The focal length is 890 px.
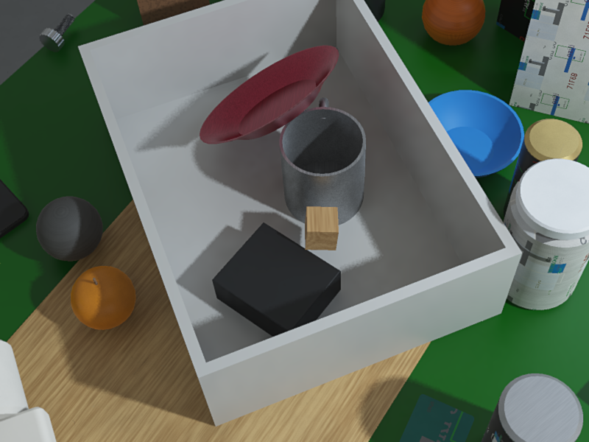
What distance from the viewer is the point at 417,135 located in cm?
90.0

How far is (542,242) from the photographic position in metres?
0.771

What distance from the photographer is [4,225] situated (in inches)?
37.35

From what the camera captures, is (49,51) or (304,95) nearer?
(304,95)

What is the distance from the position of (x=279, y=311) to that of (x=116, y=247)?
0.207 m

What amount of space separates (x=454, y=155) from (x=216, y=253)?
267 millimetres

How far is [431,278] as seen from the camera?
766 mm

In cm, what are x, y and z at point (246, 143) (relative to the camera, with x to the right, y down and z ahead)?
(-5.4, -8.8, 99.8)

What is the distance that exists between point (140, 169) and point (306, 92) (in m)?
0.210

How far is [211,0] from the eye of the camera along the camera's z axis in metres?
1.126

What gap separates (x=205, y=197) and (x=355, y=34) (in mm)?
245

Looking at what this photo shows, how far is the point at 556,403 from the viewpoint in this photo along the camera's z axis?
70.1 cm

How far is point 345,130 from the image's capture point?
915 mm

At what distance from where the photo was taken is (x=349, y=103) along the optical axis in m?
1.022

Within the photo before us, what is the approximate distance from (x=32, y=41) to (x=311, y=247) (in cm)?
149.4

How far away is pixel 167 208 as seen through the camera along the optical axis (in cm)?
95.6

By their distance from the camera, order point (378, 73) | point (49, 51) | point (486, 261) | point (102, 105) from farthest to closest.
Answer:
point (49, 51) → point (378, 73) → point (102, 105) → point (486, 261)

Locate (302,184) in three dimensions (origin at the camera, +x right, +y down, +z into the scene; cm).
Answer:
(0.8, -3.6, 87.6)

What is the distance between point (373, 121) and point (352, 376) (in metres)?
0.308

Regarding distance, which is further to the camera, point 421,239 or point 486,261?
point 421,239

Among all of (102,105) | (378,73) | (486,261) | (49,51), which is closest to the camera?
(486,261)

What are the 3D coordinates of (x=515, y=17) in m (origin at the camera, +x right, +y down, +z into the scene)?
(0.262, -0.241, 1.048)

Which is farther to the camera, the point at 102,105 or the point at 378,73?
the point at 378,73
